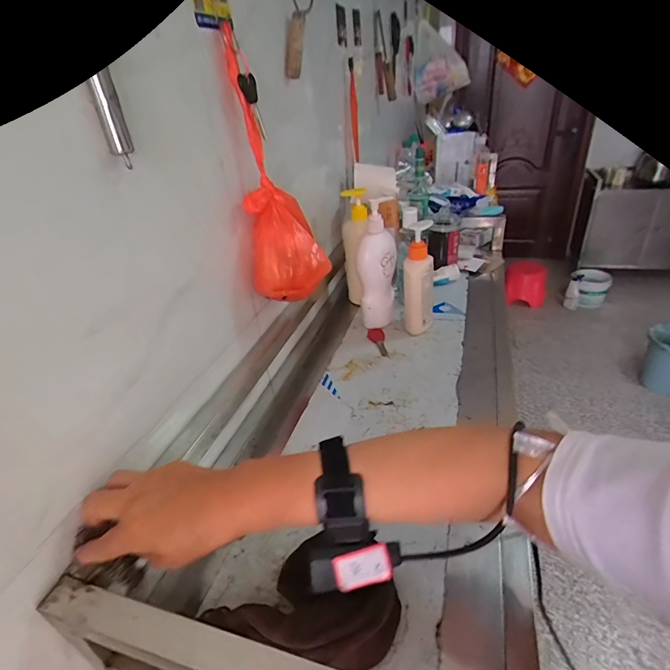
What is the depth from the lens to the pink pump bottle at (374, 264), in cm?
68.4
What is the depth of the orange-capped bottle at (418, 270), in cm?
67.8
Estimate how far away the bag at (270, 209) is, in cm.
47.8
